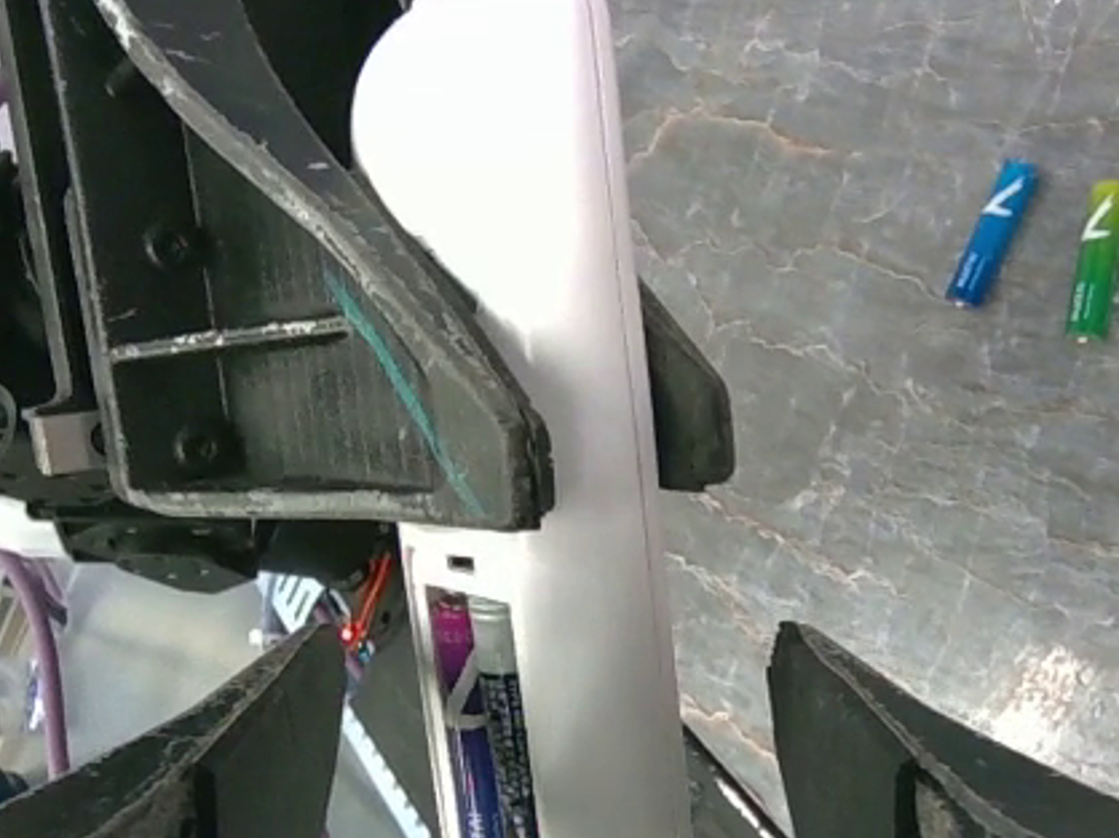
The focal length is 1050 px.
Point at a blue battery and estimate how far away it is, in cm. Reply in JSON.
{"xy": [981, 263], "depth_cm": 30.0}
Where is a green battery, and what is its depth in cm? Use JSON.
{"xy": [1112, 196], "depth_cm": 27.6}
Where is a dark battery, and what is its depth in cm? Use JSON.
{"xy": [493, 625], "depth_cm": 13.1}
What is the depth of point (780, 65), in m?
0.37
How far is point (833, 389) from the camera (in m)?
0.34
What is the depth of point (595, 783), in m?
0.13
